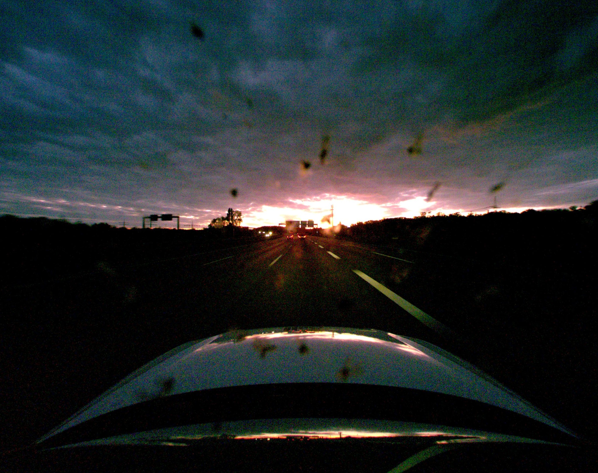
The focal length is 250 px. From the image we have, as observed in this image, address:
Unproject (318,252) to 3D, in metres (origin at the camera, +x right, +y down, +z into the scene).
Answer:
(1.64, 1.27, 19.83)

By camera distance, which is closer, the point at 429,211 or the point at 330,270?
the point at 330,270

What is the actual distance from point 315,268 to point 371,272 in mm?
2479

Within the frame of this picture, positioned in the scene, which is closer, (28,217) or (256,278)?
(256,278)

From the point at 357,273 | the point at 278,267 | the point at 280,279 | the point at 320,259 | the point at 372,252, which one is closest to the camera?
the point at 280,279

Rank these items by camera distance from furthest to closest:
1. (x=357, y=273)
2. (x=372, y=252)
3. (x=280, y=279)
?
(x=372, y=252) > (x=357, y=273) > (x=280, y=279)

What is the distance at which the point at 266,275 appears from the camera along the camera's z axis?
30.5ft

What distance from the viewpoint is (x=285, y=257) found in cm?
1601

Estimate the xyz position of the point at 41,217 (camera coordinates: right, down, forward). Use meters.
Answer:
(-52.26, -3.72, 50.34)

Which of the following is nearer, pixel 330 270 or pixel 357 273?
pixel 357 273

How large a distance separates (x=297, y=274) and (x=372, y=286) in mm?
3246

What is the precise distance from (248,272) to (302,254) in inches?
330

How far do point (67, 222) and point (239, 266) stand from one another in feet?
219

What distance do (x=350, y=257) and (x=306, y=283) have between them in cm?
812

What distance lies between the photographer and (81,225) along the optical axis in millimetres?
59889

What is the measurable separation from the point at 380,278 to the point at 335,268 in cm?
265

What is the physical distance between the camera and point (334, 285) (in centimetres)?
722

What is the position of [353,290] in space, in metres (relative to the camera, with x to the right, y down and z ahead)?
(1.44, 1.40, 6.43)

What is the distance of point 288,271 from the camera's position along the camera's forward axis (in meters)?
10.1

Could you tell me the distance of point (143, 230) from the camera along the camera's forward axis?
72.0 m

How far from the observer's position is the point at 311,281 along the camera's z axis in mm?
7834

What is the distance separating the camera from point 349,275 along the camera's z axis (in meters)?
8.74

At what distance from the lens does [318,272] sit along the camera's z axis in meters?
9.68
